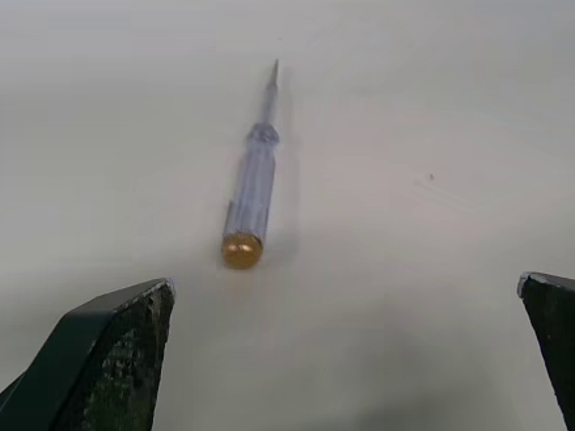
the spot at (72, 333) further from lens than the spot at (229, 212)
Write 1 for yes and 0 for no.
0

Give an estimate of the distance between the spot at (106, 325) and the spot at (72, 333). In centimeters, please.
0.5

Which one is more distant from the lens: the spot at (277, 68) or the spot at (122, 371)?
spot at (277, 68)

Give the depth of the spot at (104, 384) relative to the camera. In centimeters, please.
6.9

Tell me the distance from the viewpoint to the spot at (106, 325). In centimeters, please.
7.2

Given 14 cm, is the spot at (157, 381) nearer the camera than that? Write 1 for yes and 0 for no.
1

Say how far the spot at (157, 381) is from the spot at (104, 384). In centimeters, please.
2.4

